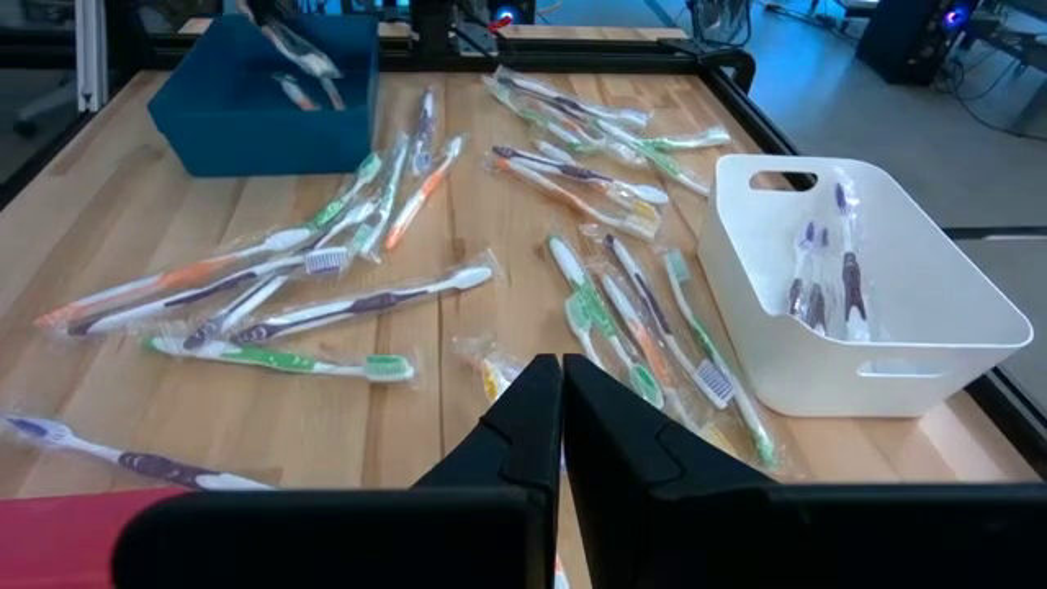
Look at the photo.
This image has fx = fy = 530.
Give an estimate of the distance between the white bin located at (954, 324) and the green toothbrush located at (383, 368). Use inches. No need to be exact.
14 in.

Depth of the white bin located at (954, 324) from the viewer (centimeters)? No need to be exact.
33 cm.

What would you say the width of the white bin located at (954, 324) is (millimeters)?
211 mm.

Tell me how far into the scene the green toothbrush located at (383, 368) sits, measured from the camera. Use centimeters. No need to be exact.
34 cm.

